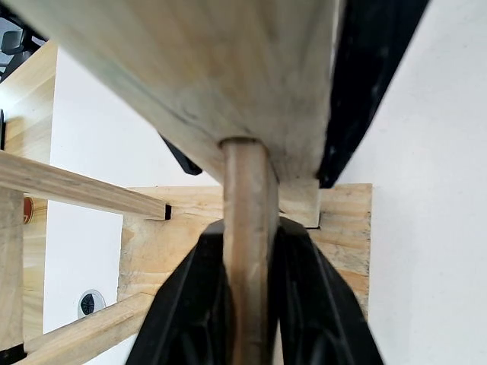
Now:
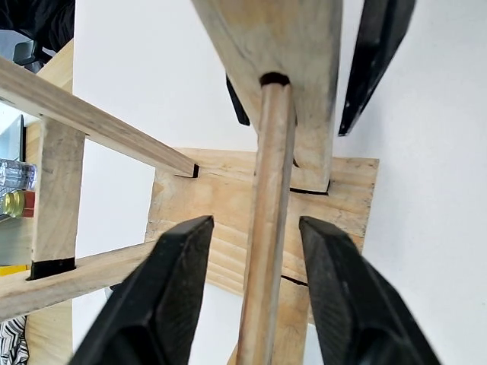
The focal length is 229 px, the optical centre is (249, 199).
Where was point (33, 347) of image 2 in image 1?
out of view
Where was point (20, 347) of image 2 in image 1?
out of view
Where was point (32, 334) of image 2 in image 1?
out of view
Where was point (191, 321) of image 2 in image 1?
on the gripper
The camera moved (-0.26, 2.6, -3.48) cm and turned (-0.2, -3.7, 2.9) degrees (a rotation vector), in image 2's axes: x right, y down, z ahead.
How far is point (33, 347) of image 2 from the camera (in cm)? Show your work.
Same point in image 1: out of view, so can't triangulate
Depth: about 48.7 cm
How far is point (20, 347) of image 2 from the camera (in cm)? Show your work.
Same point in image 1: out of view, so can't triangulate
Depth: about 50.6 cm
